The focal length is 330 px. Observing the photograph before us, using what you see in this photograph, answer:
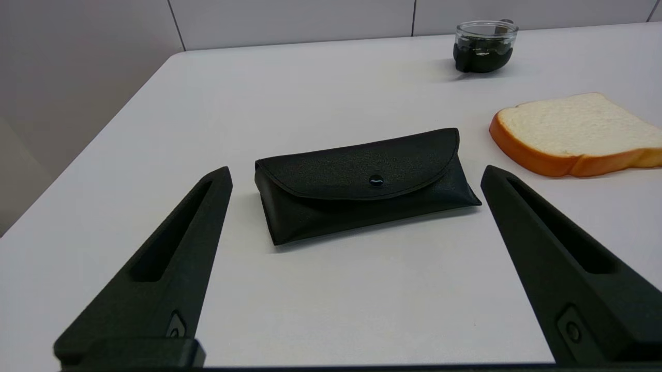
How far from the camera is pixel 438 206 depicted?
0.26m

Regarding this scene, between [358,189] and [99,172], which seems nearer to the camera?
[358,189]

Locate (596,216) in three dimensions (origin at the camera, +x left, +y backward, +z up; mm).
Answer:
(-200, -254, -20)

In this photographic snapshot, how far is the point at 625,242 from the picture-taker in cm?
23.4

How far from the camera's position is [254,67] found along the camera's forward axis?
0.51 m

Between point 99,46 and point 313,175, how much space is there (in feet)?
1.87

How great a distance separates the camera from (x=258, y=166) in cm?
26.1

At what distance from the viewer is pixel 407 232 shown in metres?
0.25

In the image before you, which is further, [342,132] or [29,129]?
[29,129]

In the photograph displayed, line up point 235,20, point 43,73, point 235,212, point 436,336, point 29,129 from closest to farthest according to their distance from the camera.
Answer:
point 436,336, point 235,212, point 235,20, point 43,73, point 29,129

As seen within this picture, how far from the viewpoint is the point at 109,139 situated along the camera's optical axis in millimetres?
377

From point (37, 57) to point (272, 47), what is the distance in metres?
0.42

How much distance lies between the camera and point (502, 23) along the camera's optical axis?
0.45 metres

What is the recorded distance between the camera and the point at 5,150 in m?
0.73

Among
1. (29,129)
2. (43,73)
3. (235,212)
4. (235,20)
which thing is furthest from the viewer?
(29,129)

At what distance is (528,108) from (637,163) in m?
0.10

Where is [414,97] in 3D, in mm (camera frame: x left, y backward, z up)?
(-97, -411, 115)

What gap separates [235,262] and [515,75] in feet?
1.40

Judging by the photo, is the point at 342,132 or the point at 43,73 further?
the point at 43,73

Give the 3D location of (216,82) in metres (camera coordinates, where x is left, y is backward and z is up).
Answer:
(0.172, -0.479, 0.156)

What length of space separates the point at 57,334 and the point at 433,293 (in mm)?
239

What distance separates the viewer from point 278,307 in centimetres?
21.3

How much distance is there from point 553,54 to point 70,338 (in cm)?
60.9
